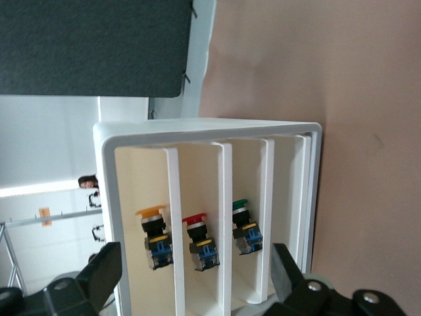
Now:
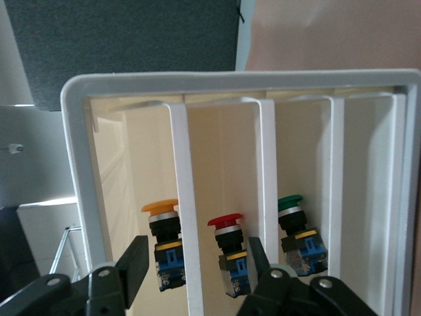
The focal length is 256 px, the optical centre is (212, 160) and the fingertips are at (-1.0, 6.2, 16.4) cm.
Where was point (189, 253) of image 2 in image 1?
[176, 243]
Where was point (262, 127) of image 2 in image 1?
[224, 161]
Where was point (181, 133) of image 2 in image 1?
[173, 167]
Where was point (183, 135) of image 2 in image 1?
[175, 168]
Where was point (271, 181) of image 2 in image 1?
[228, 194]
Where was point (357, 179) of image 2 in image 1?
[282, 187]
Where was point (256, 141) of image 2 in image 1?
[219, 167]
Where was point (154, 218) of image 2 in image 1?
[146, 220]
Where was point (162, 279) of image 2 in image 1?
[154, 261]
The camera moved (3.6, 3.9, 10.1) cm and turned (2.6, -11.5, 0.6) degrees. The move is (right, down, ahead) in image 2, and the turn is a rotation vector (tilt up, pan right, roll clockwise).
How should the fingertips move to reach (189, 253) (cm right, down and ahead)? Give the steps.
Match in image 1: (176, 243)
Lens distortion: small
Corrected for the turn = (176, 243) rotated by (-2.6, 11.5, -0.6) degrees = (228, 255)
Parallax in x = 228 − 189 = 39 px
Pixels from centre = 228 − 212 = 16 px
Depth = (focal length × move right − pixels from centre × move ahead) / parallax = (256 × 3.6 − 16 × 10.1) / 39 = (921.6 − 161.6) / 39 = 760 / 39 = 19.5 cm
Right of the camera = (x − centre x) × depth / focal length = (189 − 212) × 19.5 / 256 = -1.8 cm
Down from the camera = (y − centre y) × depth / focal length = (253 − 160) × 19.5 / 256 = 7.1 cm
Offset = (right, down, depth) − fingertips = (-1.8, 7.1, 19.5) − (-1.0, 6.2, 16.4) = (-0.8, 0.9, 3.1) cm
Between the fingers? no
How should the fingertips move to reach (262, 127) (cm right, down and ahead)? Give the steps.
Match in image 1: (224, 161)
Lens distortion: small
Corrected for the turn = (224, 161) rotated by (-2.6, 11.5, -0.6) degrees = (277, 172)
Parallax in y = 172 − 127 = 45 px
Pixels from centre = 172 − 160 = 12 px
Depth = (focal length × move down − pixels from centre × move ahead) / parallax = (256 × 3.9 − 12 × 10.1) / 45 = (998.4 − 121.2) / 45 = 877.2 / 45 = 19.5 cm
Right of the camera = (x − centre x) × depth / focal length = (262 − 212) × 19.5 / 256 = 3.8 cm
Down from the camera = (y − centre y) × depth / focal length = (127 − 160) × 19.5 / 256 = -2.5 cm
Offset = (right, down, depth) − fingertips = (3.8, -2.5, 19.5) − (-1.0, 6.2, 16.4) = (4.8, -8.7, 3.1) cm
Between the fingers? no
